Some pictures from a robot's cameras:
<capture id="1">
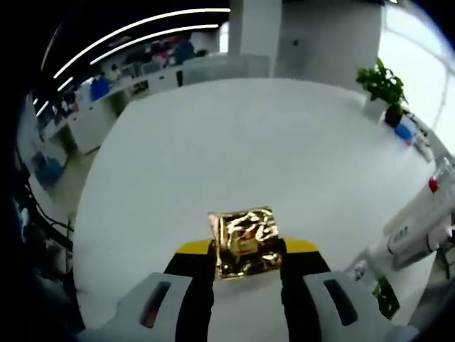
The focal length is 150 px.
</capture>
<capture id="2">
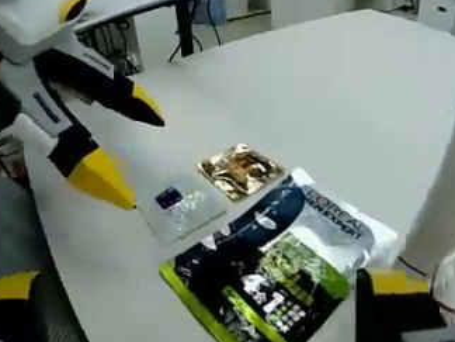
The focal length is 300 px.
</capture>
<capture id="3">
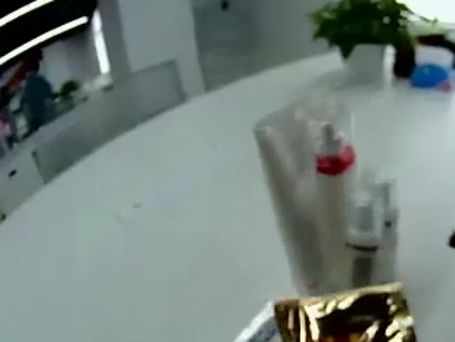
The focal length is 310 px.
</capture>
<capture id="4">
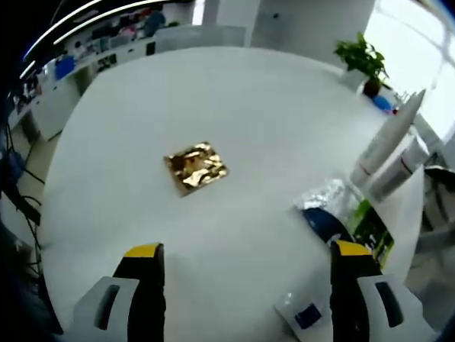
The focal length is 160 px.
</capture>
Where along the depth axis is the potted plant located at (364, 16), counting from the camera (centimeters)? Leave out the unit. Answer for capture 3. 86.0
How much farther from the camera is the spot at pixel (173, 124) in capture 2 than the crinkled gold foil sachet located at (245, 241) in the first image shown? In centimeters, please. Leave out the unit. 24.7
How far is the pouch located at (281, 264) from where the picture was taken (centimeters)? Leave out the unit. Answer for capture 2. 21.0
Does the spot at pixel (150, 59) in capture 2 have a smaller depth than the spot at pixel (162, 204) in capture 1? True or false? false
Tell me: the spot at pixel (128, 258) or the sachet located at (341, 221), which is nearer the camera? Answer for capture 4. spot at pixel (128, 258)
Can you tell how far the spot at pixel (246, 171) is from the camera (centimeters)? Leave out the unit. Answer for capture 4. 19.2
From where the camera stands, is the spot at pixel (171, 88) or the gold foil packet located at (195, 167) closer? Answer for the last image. gold foil packet located at (195, 167)
